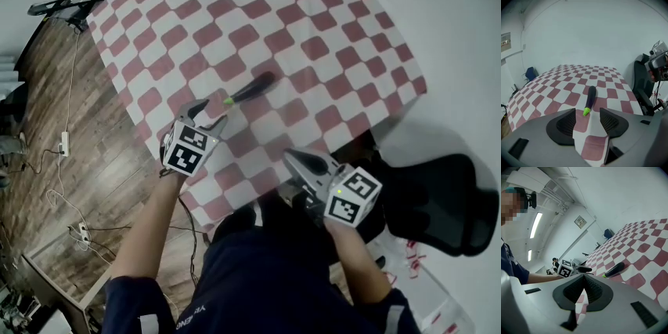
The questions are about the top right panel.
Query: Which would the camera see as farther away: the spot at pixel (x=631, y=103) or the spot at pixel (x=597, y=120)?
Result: spot at pixel (x=631, y=103)
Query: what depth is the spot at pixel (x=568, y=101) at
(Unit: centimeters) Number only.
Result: 23.8
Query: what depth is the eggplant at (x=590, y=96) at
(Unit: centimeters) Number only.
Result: 22.2
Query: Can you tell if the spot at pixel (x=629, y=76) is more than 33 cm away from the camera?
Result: Yes
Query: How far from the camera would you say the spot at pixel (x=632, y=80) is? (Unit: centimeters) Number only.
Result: 66.4
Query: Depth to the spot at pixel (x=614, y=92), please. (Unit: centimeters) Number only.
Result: 26.7
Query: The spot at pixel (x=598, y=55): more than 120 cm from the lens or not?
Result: No
